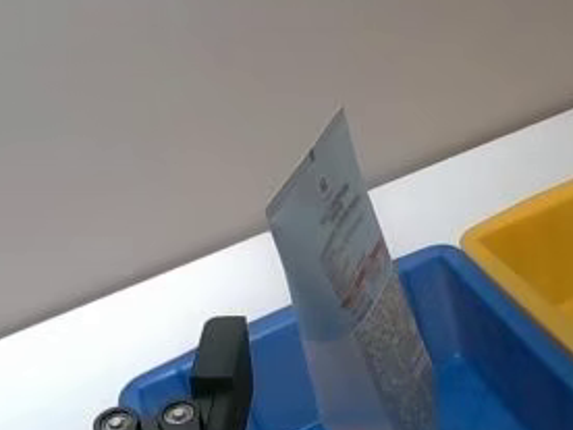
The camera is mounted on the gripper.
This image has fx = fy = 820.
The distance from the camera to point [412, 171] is 58.9cm.
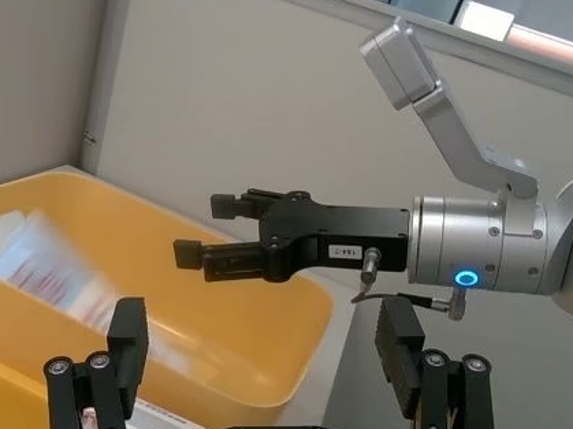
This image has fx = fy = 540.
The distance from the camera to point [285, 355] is 50.1cm.
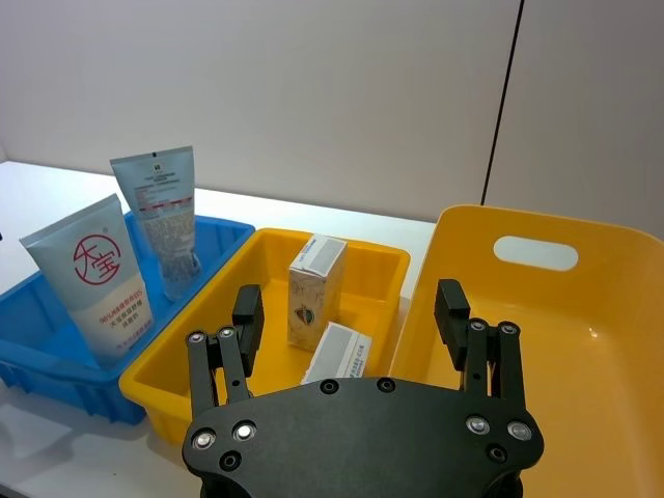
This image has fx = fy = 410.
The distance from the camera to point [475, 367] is 13.9cm.
